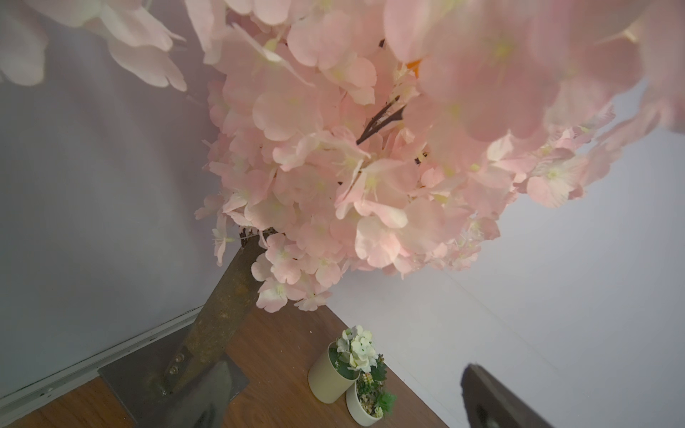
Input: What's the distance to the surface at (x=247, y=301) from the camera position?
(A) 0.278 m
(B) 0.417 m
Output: A
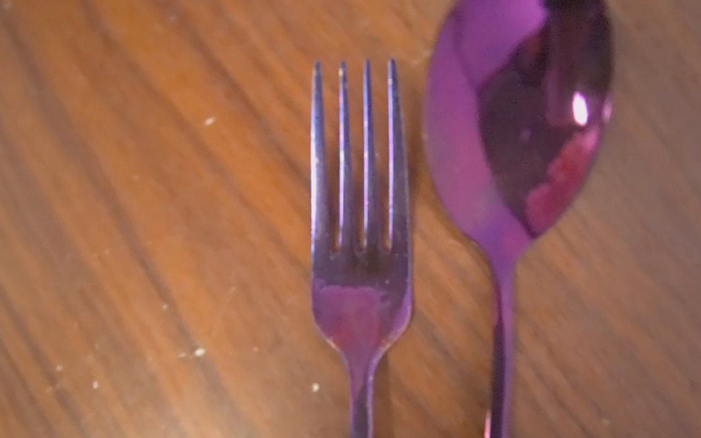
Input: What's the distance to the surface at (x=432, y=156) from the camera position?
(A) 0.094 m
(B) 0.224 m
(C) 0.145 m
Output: A
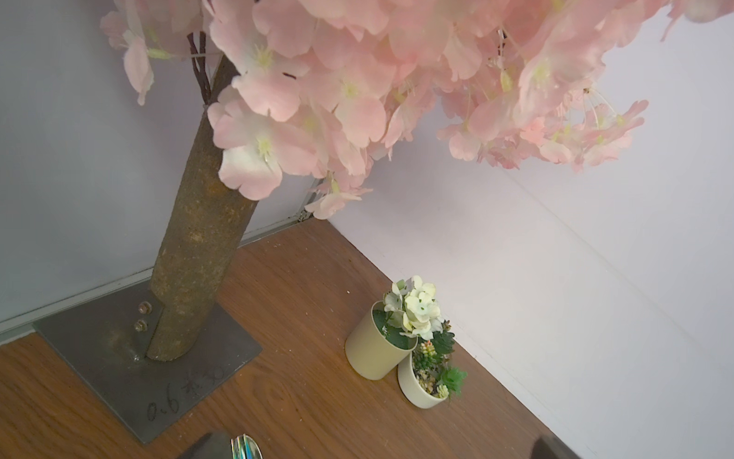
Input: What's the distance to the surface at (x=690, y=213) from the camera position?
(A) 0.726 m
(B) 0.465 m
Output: B
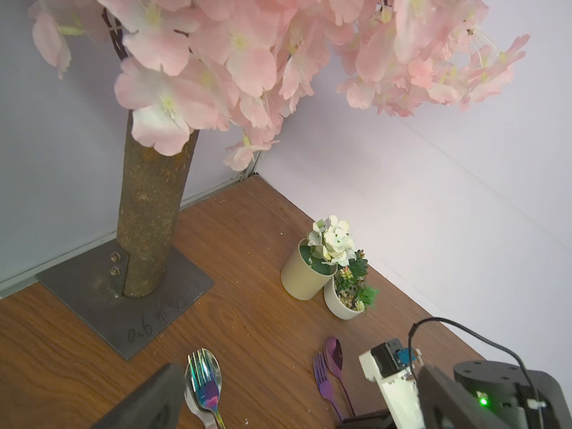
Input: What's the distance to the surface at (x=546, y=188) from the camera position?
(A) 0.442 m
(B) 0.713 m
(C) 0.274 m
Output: A
